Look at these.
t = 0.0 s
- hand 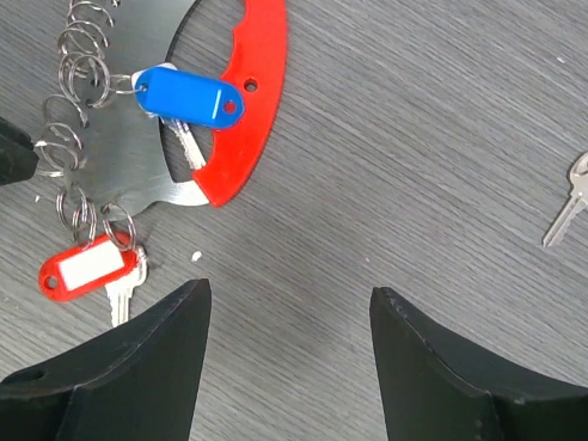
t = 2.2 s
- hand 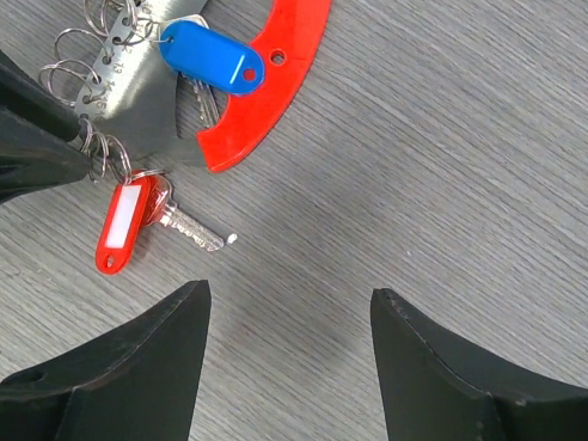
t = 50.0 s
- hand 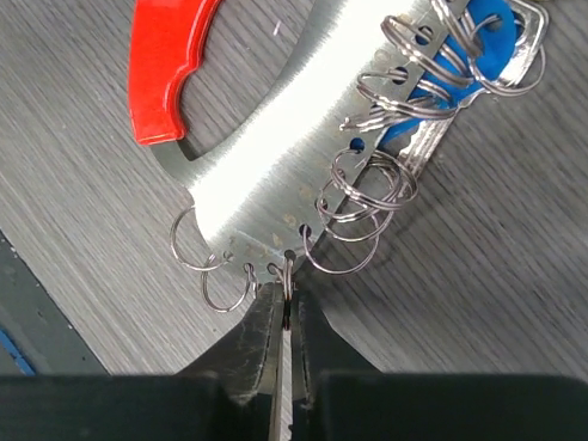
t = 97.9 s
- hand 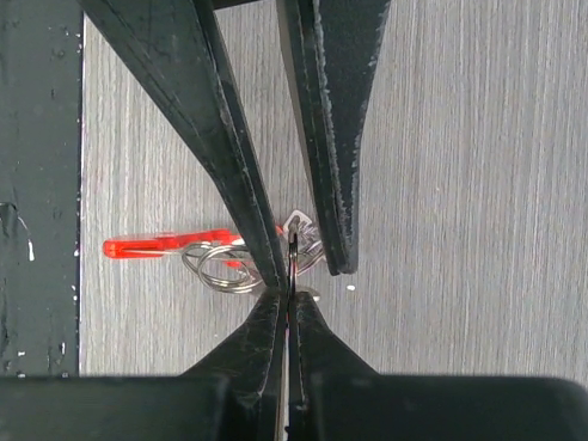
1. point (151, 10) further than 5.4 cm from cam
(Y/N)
Y
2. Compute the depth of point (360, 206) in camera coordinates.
33.7 cm
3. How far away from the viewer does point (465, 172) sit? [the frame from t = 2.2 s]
21.7 cm
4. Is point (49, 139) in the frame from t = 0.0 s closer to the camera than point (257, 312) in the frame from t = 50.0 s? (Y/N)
N
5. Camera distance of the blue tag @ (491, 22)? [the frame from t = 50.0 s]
10.2 cm
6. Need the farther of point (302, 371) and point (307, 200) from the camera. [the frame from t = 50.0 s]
point (307, 200)
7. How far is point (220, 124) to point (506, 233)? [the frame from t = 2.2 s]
14.1 cm
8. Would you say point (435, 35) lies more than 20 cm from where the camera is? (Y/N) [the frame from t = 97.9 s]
Y
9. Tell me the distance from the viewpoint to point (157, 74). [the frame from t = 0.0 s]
21.6 cm
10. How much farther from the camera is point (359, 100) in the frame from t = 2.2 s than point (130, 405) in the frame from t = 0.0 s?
13.8 cm
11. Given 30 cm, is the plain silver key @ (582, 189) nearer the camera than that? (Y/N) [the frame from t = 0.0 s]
Y
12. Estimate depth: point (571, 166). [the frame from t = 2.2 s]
21.7 cm
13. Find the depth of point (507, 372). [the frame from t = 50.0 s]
13.0 cm
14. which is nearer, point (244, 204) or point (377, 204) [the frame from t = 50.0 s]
point (377, 204)
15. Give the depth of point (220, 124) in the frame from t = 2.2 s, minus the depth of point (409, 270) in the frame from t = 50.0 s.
8.3 cm
